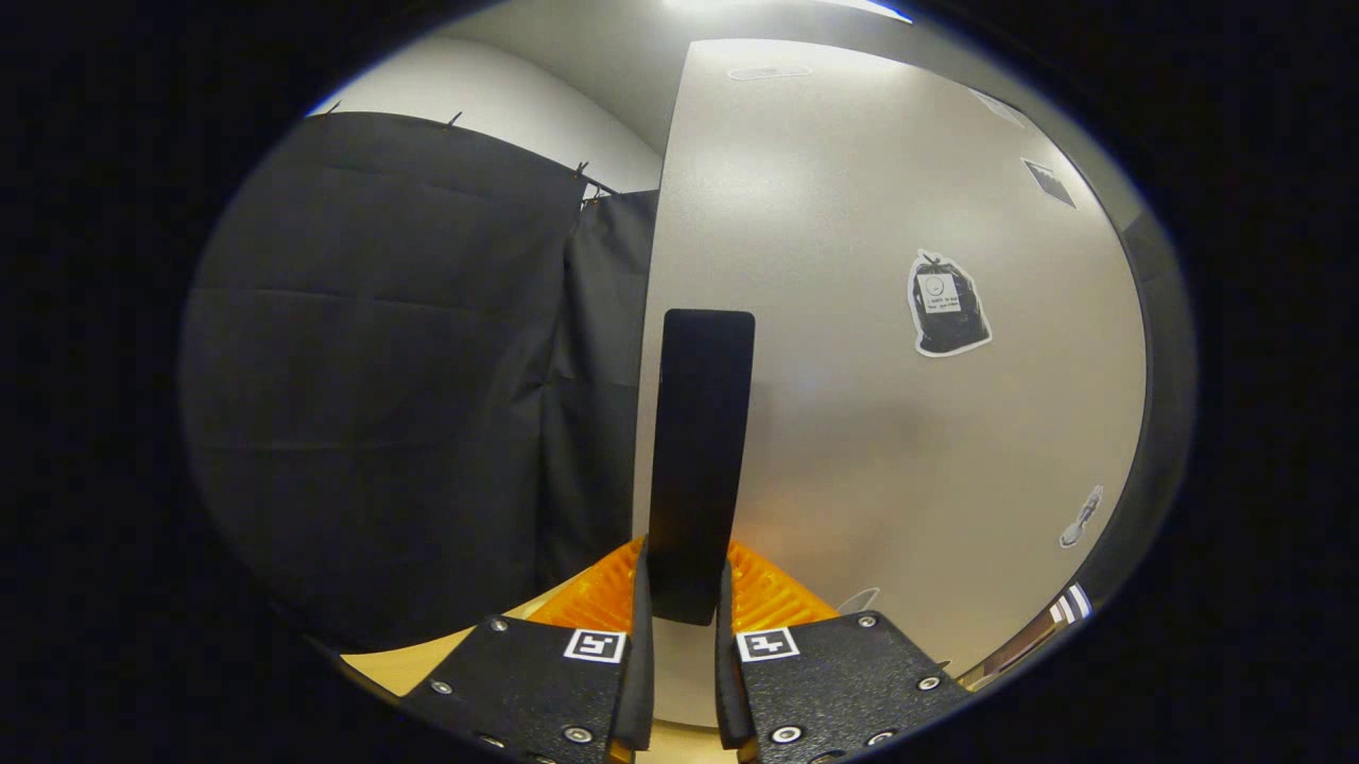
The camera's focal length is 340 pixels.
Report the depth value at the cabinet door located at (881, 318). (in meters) approximately 0.133 m
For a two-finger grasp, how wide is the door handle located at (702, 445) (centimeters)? approximately 3.1 cm
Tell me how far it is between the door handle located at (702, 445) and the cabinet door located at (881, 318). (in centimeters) approximately 10.4 cm
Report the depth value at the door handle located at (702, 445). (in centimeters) approximately 11.6 cm
